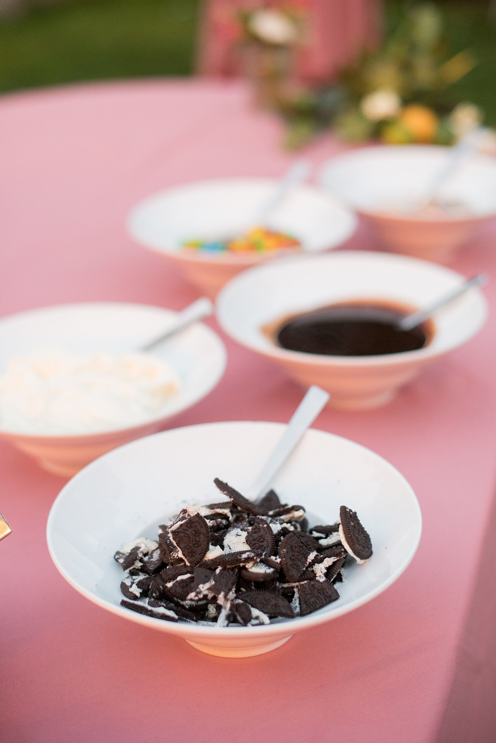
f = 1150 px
Is the metal spoon in chocolate sauce less than 50 cm out from the lens? Yes or no?

No.

Is the white bowl of crushed oreo cookies at (228, 538) less than 100 cm out from the lens? Yes or no?

Yes.

Is pixel (38, 508) less than 40 cm out from the lens? Yes or no?

No.

Is the blurred flower arrangement at (269, 50) less than 80 cm out from the lens? Yes or no?

No.

Is pixel (113, 164) less than 100 cm out from the lens? Yes or no?

No.

Is pixel (9, 411) less than 40 cm out from the lens? Yes or no?

No.

